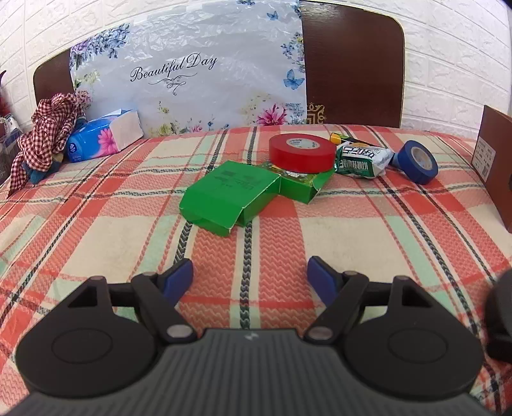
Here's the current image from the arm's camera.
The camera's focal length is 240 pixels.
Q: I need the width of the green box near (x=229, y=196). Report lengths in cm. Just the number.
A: 8.2
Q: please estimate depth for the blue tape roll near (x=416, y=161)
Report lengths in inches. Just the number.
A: 9.0
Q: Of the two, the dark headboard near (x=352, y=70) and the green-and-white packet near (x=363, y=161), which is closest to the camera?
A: green-and-white packet
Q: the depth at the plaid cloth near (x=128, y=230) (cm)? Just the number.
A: 19.4
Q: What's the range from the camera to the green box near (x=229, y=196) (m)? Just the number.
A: 0.189
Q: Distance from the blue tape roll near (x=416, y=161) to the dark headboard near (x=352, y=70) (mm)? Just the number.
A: 237
